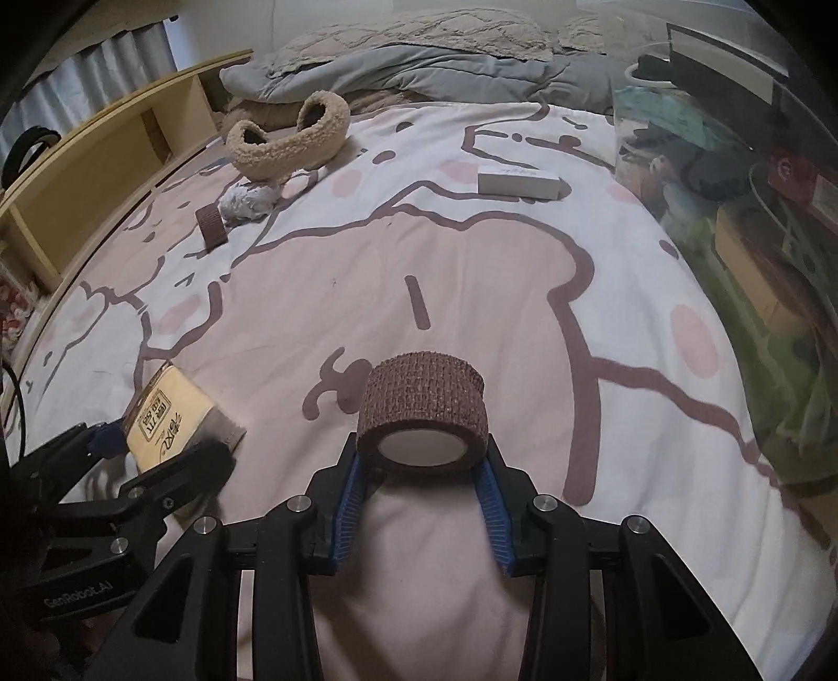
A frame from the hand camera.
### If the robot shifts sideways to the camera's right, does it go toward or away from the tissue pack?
away from

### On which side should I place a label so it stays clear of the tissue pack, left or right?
right

